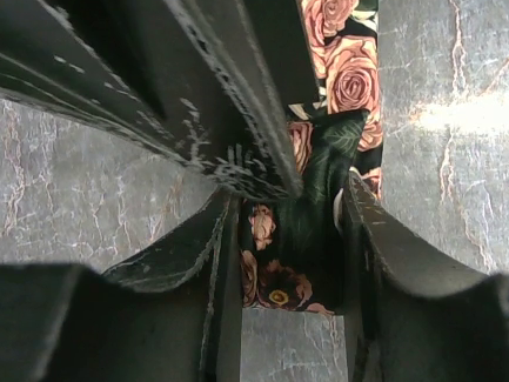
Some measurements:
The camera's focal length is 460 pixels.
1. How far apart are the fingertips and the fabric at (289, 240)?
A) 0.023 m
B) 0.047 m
A
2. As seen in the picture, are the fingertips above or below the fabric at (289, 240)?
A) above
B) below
A
